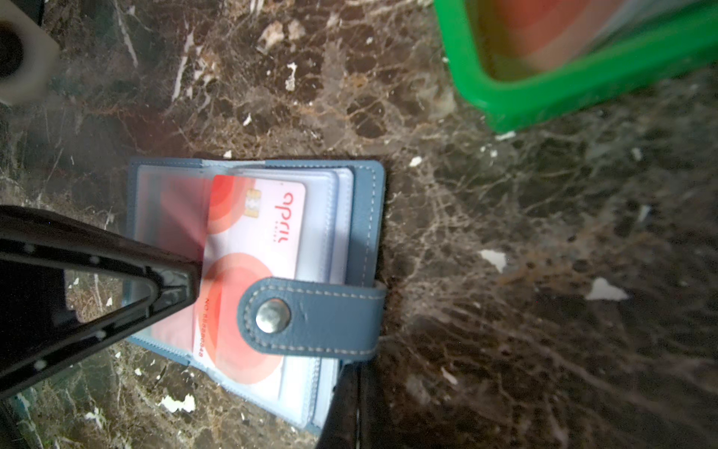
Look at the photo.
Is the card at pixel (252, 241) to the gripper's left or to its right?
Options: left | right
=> left
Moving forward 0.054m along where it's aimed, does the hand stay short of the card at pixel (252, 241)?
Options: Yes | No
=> No
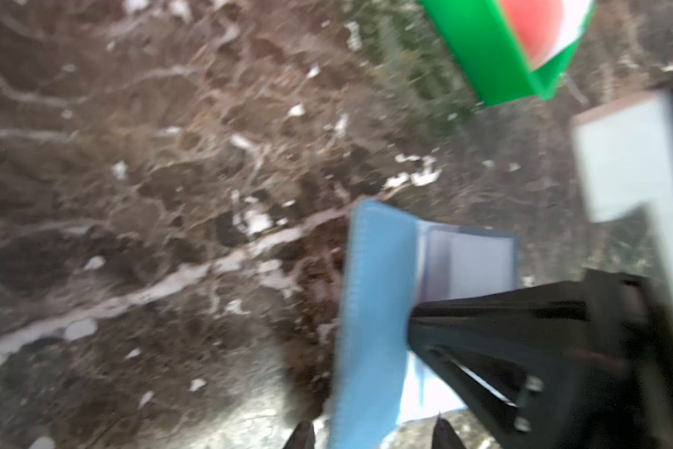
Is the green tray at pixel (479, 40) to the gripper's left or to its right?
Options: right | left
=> right
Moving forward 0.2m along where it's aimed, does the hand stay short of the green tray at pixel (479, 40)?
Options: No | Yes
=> No
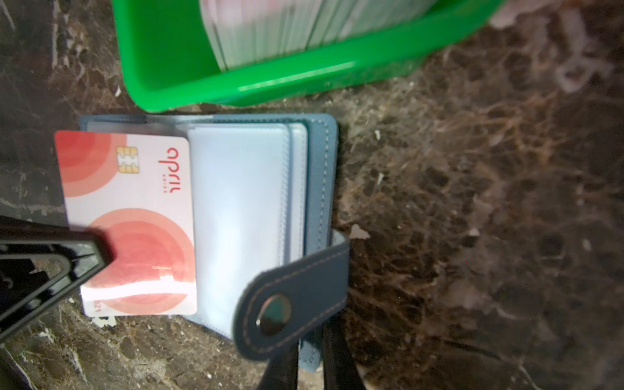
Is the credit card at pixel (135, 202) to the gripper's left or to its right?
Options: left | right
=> left
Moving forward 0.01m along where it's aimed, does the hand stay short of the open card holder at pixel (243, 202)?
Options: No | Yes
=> Yes
